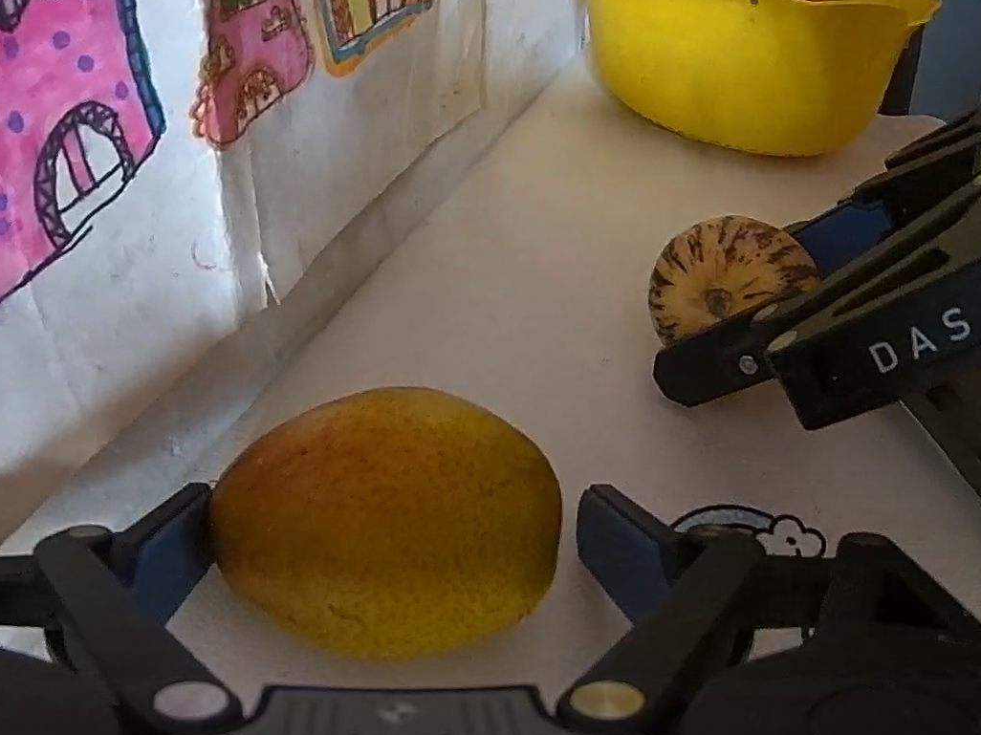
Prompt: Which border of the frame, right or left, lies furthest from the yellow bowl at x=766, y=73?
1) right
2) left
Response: 2) left

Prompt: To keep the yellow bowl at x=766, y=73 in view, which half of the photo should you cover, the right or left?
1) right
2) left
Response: 2) left

